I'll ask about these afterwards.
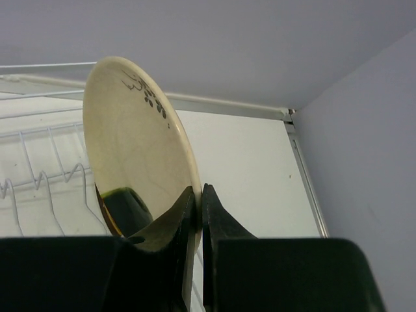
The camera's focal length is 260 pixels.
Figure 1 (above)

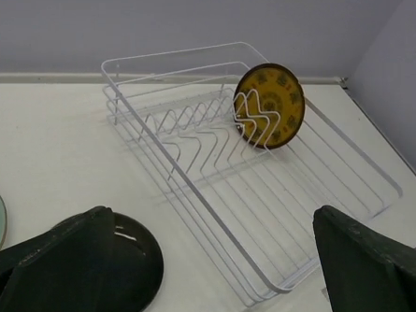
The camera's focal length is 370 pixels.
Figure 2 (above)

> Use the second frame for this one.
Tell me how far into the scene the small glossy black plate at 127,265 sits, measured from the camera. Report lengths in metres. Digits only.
0.452
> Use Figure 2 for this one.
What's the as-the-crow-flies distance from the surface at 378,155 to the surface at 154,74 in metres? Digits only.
0.509
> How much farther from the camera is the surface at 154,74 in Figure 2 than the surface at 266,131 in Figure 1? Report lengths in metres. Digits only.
0.212
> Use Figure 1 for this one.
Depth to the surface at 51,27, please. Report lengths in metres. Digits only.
0.295
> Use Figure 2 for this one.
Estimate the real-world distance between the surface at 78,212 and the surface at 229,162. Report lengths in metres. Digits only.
0.262
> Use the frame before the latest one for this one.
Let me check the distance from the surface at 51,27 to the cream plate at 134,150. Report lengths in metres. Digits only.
0.217
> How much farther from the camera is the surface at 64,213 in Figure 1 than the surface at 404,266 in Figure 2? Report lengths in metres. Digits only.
0.223
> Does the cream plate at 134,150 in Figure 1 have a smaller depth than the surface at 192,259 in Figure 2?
yes
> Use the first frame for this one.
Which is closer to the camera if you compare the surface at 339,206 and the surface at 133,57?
surface at 133,57
